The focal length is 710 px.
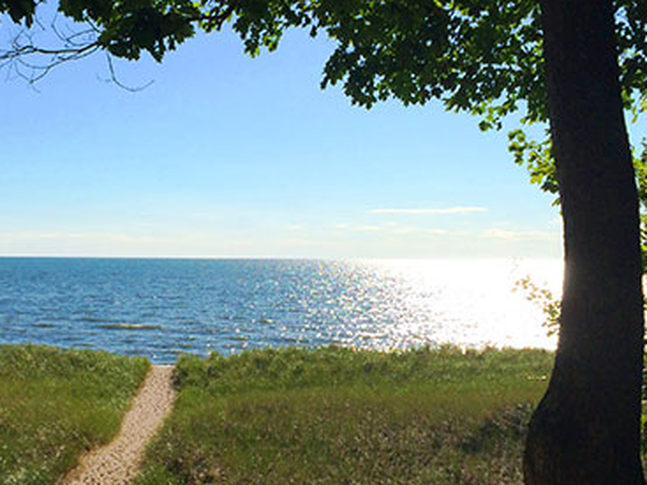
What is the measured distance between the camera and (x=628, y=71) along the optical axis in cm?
882

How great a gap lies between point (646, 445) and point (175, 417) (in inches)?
695

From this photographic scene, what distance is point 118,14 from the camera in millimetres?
5648

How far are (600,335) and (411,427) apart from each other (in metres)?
17.5

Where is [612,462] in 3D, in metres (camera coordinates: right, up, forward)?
(1.89, -1.48, 5.12)

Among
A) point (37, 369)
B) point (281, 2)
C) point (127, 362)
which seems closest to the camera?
point (281, 2)

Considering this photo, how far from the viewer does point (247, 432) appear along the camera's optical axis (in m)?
21.0

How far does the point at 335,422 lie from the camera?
73.6 ft

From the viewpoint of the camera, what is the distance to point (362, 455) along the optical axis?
743 inches

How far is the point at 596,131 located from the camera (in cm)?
524

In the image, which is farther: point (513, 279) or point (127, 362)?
point (127, 362)

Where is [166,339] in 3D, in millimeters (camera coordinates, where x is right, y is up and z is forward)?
(-14637, -9021, 64331)

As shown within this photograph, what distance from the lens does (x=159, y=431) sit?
22.3 m

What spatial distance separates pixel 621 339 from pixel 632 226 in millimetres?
775

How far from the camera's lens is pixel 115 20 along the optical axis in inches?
224

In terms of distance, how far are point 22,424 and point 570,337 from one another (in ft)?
62.0

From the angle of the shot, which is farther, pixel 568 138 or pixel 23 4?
pixel 568 138

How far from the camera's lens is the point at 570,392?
5171 millimetres

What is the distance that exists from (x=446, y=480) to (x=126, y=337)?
52.4 metres

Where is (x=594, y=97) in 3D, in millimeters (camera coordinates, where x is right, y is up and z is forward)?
(1818, 988, 5272)

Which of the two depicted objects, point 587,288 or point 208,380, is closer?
point 587,288

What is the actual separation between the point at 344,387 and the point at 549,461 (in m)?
25.5

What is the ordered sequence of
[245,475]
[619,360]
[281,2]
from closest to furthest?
[619,360]
[281,2]
[245,475]
